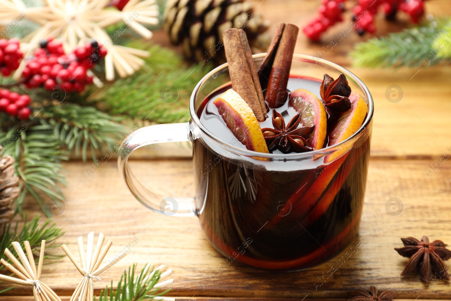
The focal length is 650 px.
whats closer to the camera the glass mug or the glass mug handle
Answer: The glass mug.
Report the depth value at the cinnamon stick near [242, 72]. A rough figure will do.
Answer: ~12 inches.
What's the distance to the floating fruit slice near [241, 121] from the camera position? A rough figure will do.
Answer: ~11 inches.
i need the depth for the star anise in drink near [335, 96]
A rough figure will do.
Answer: ~11 inches.
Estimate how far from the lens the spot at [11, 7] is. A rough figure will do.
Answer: ~16 inches.
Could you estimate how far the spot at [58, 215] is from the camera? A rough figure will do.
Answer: ~14 inches.
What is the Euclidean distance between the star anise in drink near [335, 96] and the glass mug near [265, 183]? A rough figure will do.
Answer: ~2 inches.
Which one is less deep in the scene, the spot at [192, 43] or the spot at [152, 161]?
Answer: The spot at [152, 161].
